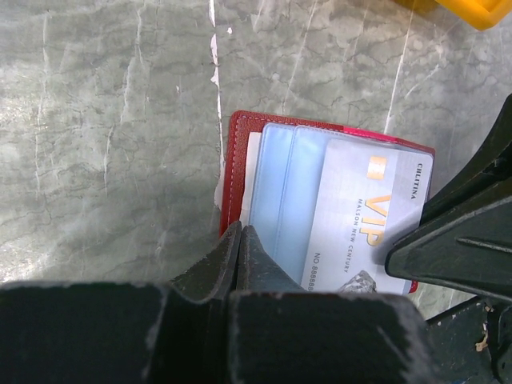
end effector approach distance the yellow bin at column 482, row 14: 5.1 inches
left or right from the fingertips to the yellow bin at column 482, row 14: Right
